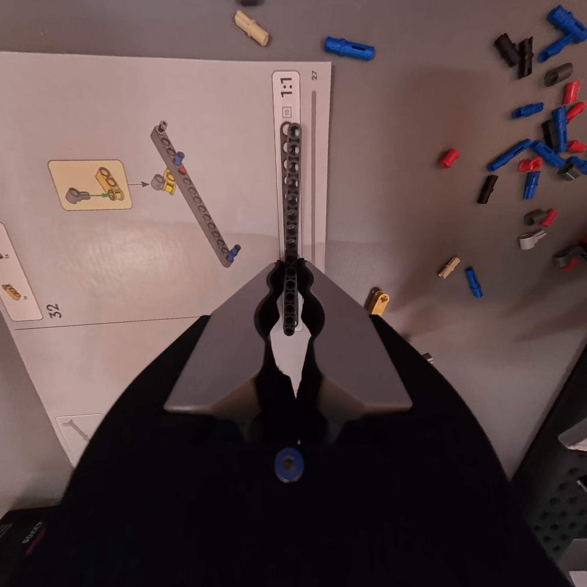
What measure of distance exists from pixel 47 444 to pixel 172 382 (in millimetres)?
206

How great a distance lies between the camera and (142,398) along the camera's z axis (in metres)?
0.066

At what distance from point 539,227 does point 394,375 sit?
179 mm

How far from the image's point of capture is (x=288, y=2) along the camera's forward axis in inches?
4.50

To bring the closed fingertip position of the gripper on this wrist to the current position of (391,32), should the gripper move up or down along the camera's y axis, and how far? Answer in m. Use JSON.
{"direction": "up", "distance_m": 0.115}

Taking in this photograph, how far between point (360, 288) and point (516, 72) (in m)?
0.143

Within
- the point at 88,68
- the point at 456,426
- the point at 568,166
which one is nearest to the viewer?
the point at 456,426

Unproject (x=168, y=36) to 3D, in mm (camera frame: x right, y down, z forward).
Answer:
(-58, -119, 114)

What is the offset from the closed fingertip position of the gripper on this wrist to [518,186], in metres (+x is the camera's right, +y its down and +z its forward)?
(0.142, -0.053, 0.003)

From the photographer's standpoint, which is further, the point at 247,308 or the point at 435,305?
the point at 435,305

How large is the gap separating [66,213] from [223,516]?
0.534ft

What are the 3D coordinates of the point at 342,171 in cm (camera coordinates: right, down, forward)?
(2.8, -7.1, 14.2)

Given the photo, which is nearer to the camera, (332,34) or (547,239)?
(332,34)

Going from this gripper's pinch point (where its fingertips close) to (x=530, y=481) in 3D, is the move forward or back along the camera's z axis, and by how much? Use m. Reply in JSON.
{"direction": "forward", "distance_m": 0.094}

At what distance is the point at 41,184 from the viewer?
12.6 centimetres

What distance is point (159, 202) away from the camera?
13.5cm

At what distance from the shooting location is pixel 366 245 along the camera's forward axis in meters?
0.159

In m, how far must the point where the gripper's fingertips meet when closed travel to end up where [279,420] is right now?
0.109

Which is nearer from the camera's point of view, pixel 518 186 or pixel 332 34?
pixel 332 34

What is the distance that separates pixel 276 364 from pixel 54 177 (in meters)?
0.165

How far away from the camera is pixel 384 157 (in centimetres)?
14.2

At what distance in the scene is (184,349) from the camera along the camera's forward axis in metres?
0.081

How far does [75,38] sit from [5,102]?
0.145ft

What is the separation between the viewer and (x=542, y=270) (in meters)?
0.178

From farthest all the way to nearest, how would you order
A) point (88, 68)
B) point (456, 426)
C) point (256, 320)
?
point (88, 68) → point (256, 320) → point (456, 426)

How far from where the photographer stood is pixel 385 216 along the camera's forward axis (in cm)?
15.3

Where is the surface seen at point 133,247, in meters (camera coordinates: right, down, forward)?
(-0.092, -0.026, 0.141)
